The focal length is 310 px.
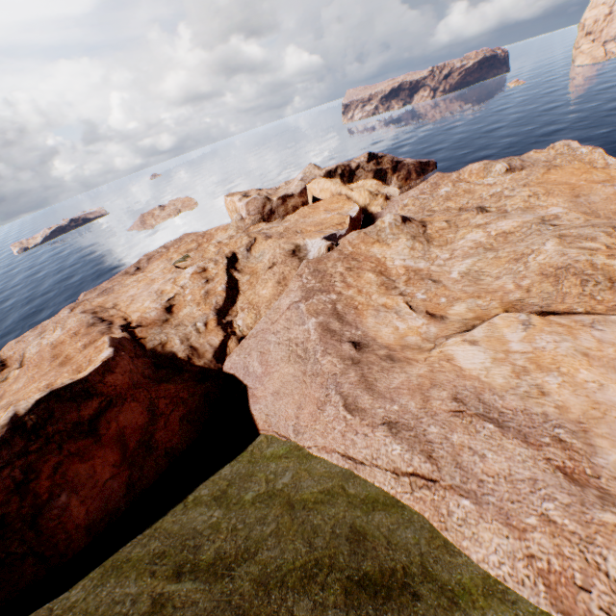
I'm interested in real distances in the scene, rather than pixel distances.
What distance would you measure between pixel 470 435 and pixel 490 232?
21.6 metres

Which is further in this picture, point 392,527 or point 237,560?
point 392,527

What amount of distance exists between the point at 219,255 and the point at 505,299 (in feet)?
114

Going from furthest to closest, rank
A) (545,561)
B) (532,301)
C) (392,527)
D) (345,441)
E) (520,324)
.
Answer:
(532,301), (520,324), (345,441), (392,527), (545,561)

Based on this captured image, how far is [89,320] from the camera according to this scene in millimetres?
34469

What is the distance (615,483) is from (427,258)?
21790mm

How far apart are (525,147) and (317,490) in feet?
304

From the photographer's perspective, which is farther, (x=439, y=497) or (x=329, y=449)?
(x=329, y=449)

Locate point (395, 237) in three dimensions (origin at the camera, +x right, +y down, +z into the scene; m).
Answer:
(9.36, -7.60, 33.09)

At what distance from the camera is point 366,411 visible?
1675 centimetres

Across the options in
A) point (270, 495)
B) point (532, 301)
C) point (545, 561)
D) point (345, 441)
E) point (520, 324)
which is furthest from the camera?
point (532, 301)

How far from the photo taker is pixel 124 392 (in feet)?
64.3

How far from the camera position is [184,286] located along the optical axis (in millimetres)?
40125

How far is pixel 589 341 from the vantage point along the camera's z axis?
16.4m

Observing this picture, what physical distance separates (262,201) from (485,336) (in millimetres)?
56676

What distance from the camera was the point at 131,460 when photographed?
1753 centimetres

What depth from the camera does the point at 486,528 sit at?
11.2 metres

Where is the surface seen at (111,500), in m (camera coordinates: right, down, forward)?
(-9.67, 9.43, 15.12)

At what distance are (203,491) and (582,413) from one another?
18.3 m

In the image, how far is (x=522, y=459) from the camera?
12406 millimetres

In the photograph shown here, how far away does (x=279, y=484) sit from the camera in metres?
15.4

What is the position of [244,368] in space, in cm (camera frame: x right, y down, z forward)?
(-536, 511, 2619)

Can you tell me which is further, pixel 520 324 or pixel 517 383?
pixel 520 324
